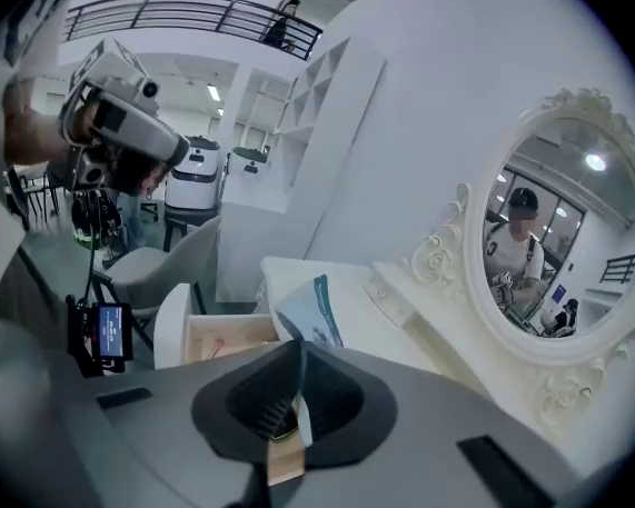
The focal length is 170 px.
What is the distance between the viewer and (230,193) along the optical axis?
90.2cm

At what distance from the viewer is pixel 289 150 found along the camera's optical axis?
4.370ft

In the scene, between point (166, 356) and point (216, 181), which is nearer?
point (166, 356)

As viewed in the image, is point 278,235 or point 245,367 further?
point 278,235

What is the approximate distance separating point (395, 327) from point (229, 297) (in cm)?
112.6

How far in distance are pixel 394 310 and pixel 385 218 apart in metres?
0.398

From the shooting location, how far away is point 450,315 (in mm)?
384

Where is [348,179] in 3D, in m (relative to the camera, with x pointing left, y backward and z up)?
(-0.178, -0.898, 0.416)

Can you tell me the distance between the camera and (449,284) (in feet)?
1.343

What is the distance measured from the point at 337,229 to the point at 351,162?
39.2cm

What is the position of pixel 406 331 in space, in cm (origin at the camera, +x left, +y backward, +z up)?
(-24.7, -41.3, -21.0)

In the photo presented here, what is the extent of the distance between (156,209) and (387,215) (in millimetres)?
2789

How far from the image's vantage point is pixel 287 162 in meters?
1.388

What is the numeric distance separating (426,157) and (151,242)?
2387mm

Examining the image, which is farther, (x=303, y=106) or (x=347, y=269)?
(x=303, y=106)

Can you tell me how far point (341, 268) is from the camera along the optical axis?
59.6 cm

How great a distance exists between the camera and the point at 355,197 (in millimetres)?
845

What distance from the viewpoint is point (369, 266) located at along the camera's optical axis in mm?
717

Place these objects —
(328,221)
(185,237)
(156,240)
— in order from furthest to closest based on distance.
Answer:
(156,240), (328,221), (185,237)

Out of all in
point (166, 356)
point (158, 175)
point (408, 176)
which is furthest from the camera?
point (408, 176)

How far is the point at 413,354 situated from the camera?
350mm

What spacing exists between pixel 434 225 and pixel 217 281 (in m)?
1.204

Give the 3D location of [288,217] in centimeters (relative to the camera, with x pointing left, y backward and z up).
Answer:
(17.2, -98.8, 22.1)
